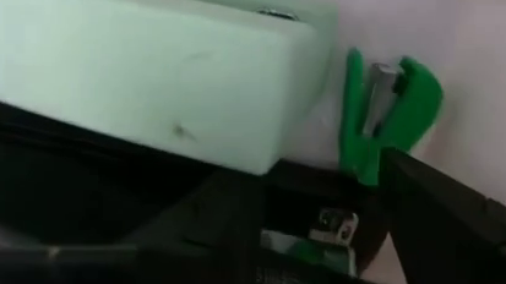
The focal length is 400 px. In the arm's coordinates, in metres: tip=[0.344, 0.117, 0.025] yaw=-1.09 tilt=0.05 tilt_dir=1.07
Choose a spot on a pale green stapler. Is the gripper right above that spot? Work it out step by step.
Pale green stapler: pixel (108, 52)
Spot straight below the gripper: (316, 135)
Error right in the image ≈ -0.043 m
Error up in the image ≈ 0.036 m
Image right, in the arm's axes = (cos(yaw), sin(yaw)) = (cos(-1.09), sin(-1.09)) = (0.462, -0.887)
Image up, in the arm's axes = (-sin(yaw), cos(yaw)) = (0.887, 0.462)
Move = error right · image right + error up · image up = -0.043 · (0.462, -0.887) + 0.036 · (0.887, 0.462) = (0.012, 0.055) m
New position = tip + move = (0.344, 0.117) + (0.012, 0.055) = (0.356, 0.172) m
Length of the move = √(0.012² + 0.055²) = 0.056 m
Lined up (within 0.02 m)? 0.056 ≥ 0.02, so no
